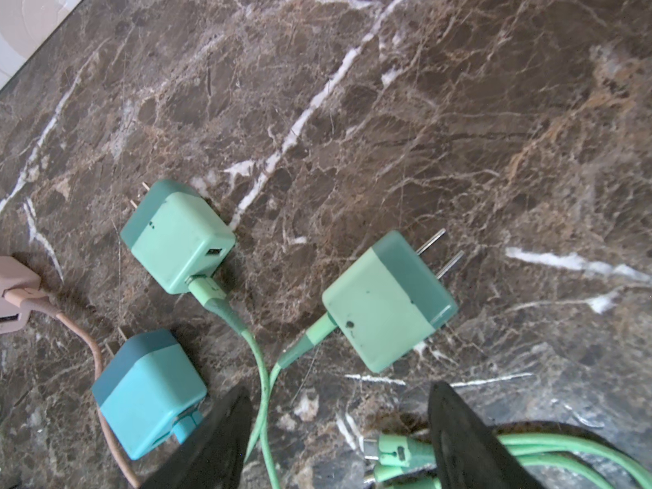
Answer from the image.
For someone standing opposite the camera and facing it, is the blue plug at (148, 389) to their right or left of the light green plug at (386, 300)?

Right.

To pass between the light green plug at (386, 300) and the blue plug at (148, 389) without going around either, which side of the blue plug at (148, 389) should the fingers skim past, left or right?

Right.

